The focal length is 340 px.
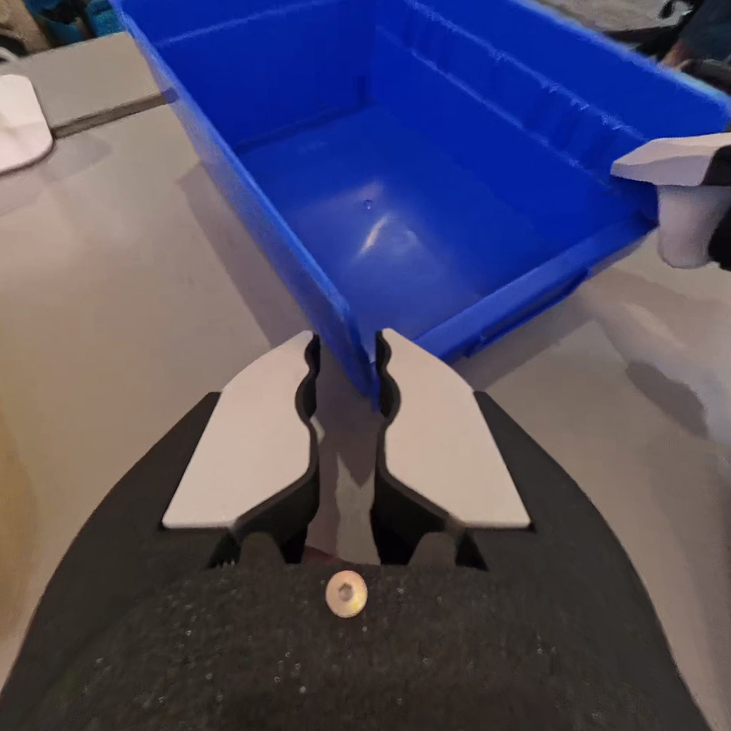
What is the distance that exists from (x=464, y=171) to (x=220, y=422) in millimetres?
297

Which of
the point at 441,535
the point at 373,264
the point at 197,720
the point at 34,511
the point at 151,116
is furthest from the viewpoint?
the point at 151,116

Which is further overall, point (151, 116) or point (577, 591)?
point (151, 116)

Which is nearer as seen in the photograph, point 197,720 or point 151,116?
point 197,720

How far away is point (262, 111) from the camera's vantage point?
286 mm

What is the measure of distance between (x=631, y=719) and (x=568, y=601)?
0.045ft

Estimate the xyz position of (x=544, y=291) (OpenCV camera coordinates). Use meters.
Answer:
(0.089, -0.037, 0.172)

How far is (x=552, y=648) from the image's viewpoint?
0.046 metres

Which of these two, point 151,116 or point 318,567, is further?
point 151,116

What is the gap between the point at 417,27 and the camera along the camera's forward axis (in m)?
0.262

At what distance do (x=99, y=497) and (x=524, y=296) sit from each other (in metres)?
0.240

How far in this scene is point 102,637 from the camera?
0.046 metres

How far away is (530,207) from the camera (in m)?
0.255

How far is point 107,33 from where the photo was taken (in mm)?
1268

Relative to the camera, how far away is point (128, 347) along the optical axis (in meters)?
0.210

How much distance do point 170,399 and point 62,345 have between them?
0.087 m

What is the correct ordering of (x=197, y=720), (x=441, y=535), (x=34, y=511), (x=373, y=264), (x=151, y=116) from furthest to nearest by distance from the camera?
(x=151, y=116), (x=373, y=264), (x=34, y=511), (x=441, y=535), (x=197, y=720)

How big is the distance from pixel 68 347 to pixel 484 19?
0.347 m

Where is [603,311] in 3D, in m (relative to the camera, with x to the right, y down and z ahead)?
(0.160, -0.037, 0.234)

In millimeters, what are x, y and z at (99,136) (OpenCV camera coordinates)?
(-248, -215, 301)

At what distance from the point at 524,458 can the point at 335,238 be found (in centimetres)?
21.9

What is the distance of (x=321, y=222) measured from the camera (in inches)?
10.17

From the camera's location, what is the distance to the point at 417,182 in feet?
0.920
